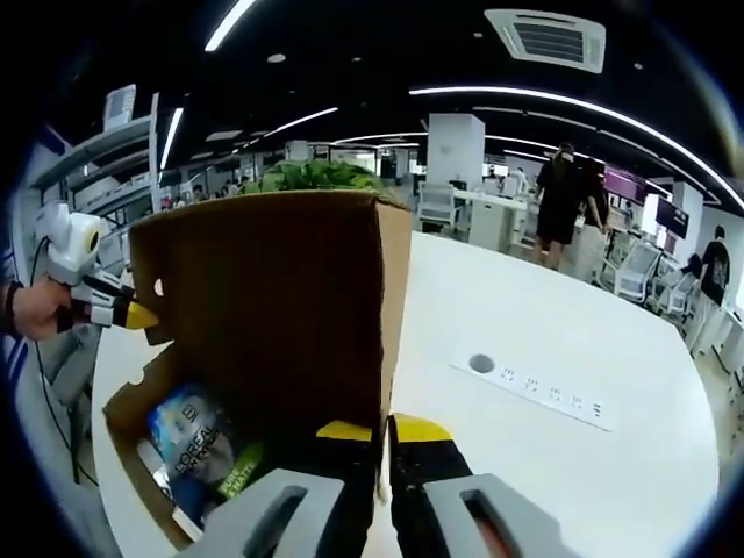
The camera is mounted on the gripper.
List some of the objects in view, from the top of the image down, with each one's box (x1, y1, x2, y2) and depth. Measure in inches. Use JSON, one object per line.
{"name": "green leafy plant", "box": [258, 160, 389, 198], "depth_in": 16.7}
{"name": "white office chair", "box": [501, 176, 518, 198], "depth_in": 165.5}
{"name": "white office chair", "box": [417, 183, 460, 228], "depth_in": 113.2}
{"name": "white desk", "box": [455, 189, 527, 253], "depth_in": 101.8}
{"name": "white office chair", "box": [513, 200, 539, 249], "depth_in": 96.2}

